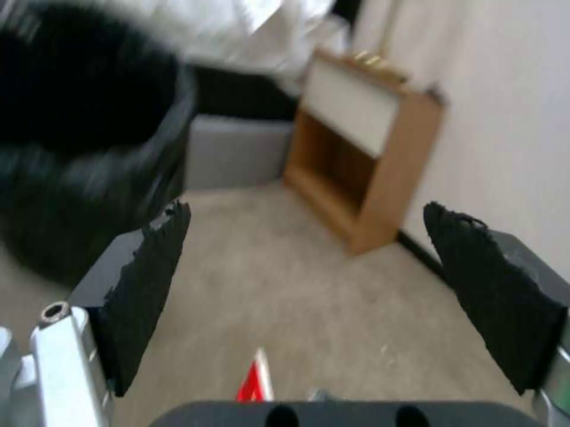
Please tell me whether the cup at (x=255, y=383) or the spot at pixel (x=447, y=178) is farther from the camera.
spot at pixel (x=447, y=178)
the spot at pixel (x=202, y=34) vs the spot at pixel (x=429, y=74), which is further away
spot at pixel (x=429, y=74)
The spot at pixel (x=192, y=30) or the spot at pixel (x=355, y=158): which one is farther away from the camera?
spot at pixel (x=355, y=158)
How far is the spot at pixel (x=290, y=267) from me, looking through this camera? I need it in m. Roughly is fine.
0.85
Quick one: depth of the spot at pixel (x=283, y=283)? I need it in m. Roughly is fine.
0.79
Find the distance between the spot at pixel (x=290, y=267) and the cup at (x=255, y=383). I need it in m. Roughly is fine.
0.38
